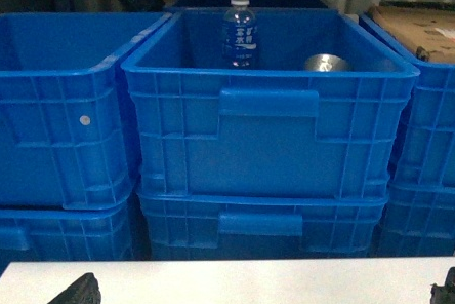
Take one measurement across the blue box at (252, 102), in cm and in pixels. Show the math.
Actual size ≈ 28.8 cm
Edge pixels: (135, 101), (404, 105)
Size in pixels = √((404 - 135)² + (105 - 101)²) = 269 px
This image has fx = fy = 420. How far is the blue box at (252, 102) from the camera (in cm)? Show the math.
Depth = focal length · actual size / size in pixels = 420 · 28.8 / 269 = 45.0 cm
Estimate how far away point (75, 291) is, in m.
0.09
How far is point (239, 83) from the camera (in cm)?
42.3
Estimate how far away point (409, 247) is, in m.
0.58
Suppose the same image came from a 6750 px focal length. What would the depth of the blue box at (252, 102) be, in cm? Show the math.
Depth = focal length · actual size / size in pixels = 6750 · 28.8 / 269 = 722.7 cm
